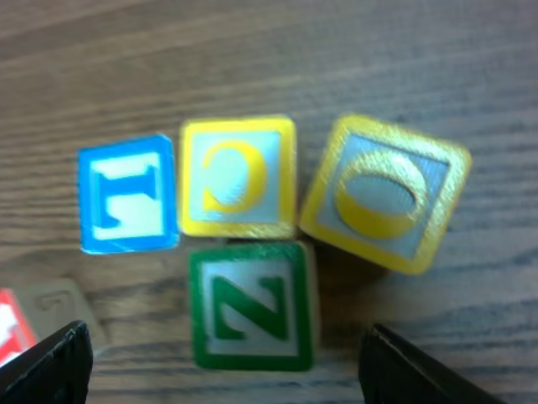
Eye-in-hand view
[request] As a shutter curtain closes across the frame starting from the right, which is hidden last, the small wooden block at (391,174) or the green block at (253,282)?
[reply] the green block
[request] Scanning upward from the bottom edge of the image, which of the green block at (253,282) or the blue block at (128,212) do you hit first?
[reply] the green block
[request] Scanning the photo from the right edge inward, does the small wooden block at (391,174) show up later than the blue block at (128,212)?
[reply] no
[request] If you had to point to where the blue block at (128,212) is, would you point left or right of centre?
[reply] left
